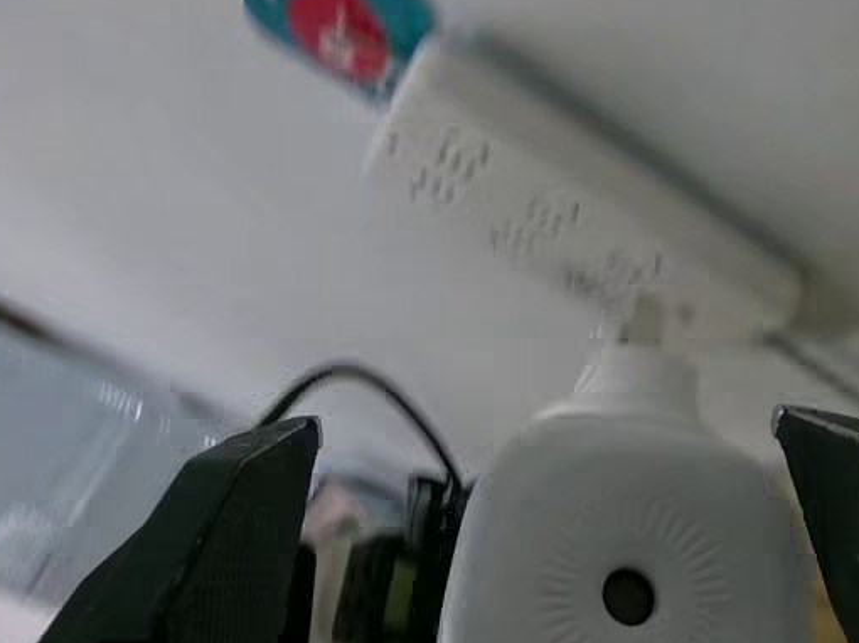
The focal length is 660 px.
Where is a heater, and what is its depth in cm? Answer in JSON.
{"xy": [629, 593], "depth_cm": 8.7}
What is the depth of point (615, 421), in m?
0.095
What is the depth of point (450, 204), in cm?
29.0
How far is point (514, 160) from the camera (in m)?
0.251
